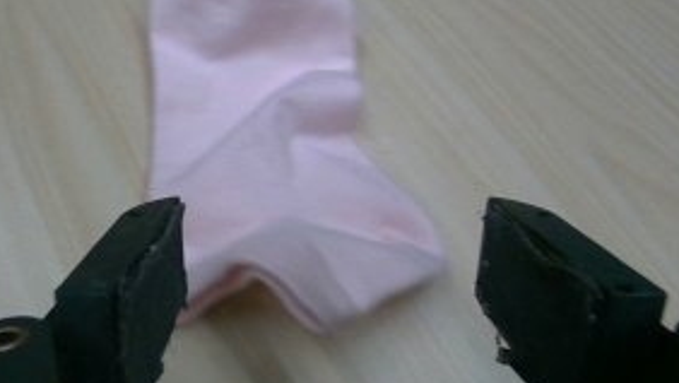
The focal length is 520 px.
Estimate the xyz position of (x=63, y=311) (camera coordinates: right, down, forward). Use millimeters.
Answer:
(-35, 15, 63)

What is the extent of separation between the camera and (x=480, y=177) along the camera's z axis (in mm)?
206

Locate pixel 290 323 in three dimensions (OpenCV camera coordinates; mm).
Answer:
(-16, 42, 163)

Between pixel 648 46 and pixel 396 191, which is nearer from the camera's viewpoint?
pixel 396 191

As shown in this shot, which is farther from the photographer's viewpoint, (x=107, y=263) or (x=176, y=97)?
(x=176, y=97)

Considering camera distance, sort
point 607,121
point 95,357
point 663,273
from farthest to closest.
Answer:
1. point 607,121
2. point 663,273
3. point 95,357

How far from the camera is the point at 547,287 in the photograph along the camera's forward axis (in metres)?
0.08

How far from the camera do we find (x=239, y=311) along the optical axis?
0.530 feet

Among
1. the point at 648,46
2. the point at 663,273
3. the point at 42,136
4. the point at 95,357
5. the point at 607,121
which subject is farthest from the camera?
the point at 648,46

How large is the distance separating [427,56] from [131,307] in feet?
0.63

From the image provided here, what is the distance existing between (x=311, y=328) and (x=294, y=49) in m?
0.12

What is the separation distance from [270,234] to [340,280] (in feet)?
0.09

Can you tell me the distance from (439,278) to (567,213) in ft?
0.20

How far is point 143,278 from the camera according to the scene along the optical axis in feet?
0.23

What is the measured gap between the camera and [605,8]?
27.0 cm

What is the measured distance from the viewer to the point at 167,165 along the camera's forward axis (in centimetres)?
17.8

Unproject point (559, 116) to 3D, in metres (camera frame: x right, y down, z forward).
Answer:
(0.091, -0.031, 0.229)

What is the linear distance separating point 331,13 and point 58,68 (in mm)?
115

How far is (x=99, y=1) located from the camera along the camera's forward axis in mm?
209

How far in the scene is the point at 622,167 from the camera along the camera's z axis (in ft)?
0.73

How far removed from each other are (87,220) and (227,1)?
11.4cm

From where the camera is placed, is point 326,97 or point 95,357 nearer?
point 95,357

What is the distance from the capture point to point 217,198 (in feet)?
0.57
